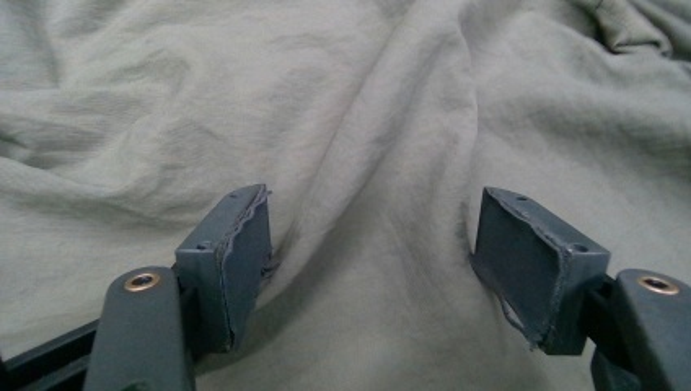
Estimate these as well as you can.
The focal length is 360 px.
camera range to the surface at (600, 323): 65mm
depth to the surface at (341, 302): 110mm
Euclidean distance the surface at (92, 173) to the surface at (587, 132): 195mm
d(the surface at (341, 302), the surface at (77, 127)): 115mm
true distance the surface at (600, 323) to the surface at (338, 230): 77mm
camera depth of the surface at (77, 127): 129mm
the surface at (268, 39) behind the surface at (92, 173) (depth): 40mm
